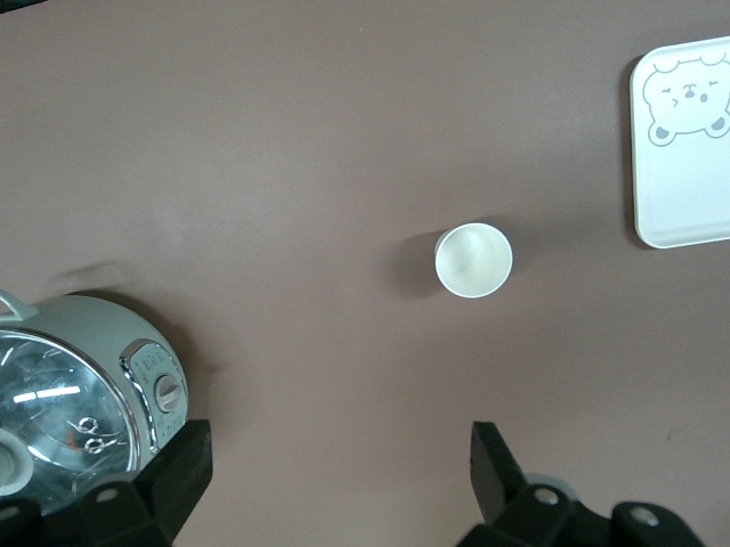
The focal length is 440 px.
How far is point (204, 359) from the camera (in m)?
0.56
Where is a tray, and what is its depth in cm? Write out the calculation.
Pixel: (680, 82)
Edge pixels: (680, 45), (680, 245)
Size in pixels = 245 − 45 = 200 px
Real size ≈ 22.1 cm
Distance from the camera = focal length × real size ÷ size in pixels = 440 × 22.1 ÷ 200 = 48.6 cm
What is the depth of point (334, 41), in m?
0.49
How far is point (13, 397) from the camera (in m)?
0.46
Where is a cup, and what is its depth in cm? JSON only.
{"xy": [472, 251], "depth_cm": 52.6}
